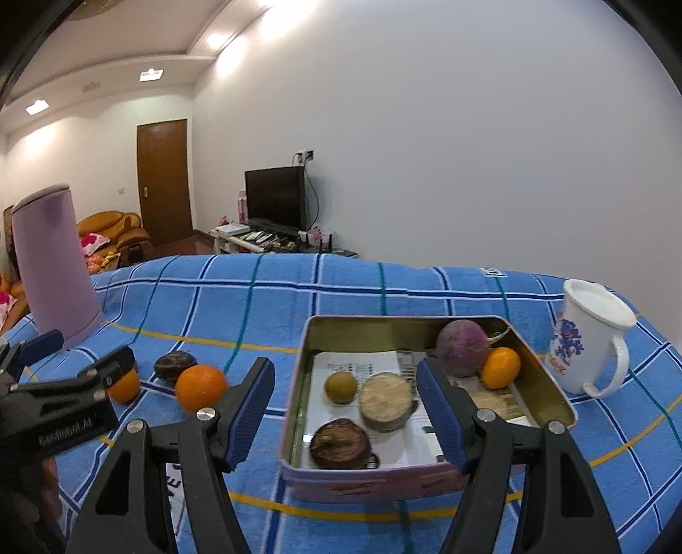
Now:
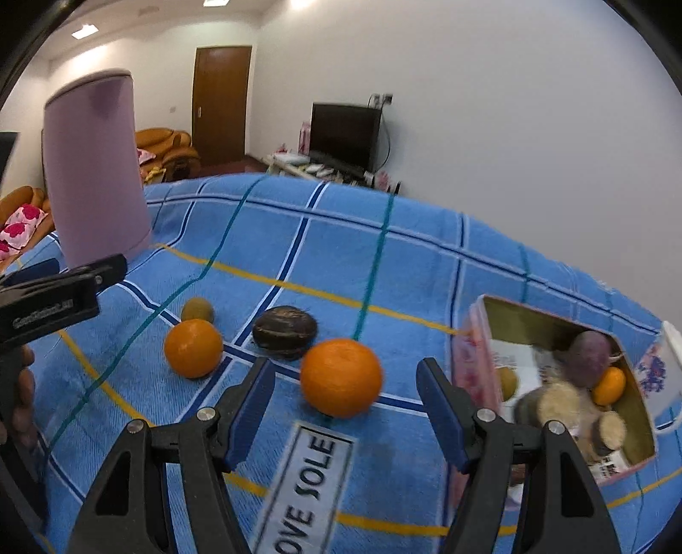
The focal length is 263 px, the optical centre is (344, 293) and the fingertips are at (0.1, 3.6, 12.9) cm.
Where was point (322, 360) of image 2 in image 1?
[185, 377]
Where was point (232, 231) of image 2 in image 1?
[151, 305]
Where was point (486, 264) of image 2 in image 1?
[341, 291]
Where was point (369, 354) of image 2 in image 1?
[217, 371]
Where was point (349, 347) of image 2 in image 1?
[202, 367]
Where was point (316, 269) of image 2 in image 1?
[206, 323]
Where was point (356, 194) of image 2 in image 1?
[233, 261]
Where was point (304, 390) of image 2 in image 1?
[178, 399]
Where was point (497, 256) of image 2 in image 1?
[351, 281]
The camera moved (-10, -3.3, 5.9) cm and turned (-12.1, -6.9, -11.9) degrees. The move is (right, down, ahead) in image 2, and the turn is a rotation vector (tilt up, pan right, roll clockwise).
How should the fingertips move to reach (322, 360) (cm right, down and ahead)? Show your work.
Match in image 1: (185, 377)
Lens distortion: too large to triangulate
Estimated depth ≈ 13.6 cm
Right of the camera = (x - centre x) * depth / focal length = (322 - 344) * 13.6 / 263 = -1.1 cm
Down from the camera = (y - centre y) * depth / focal length = (360 - 293) * 13.6 / 263 = 3.5 cm
From the fingertips = (right, down, depth) - fingertips = (-1.1, 3.5, 13.6) - (0.1, 3.6, 12.9) = (-1.2, -0.1, 0.7) cm
Between the fingers? maybe
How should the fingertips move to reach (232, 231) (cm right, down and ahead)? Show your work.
Match in image 1: (151, 305)
Lens distortion: too large to triangulate
Estimated depth ≈ 24.7 cm
Right of the camera ≈ -11.5 cm
Down from the camera ≈ -6.4 cm
From the fingertips = (right, down, depth) - fingertips = (-11.5, -6.4, 24.7) - (0.1, 3.6, 12.9) = (-11.6, -10.0, 11.8) cm
Between the fingers? no
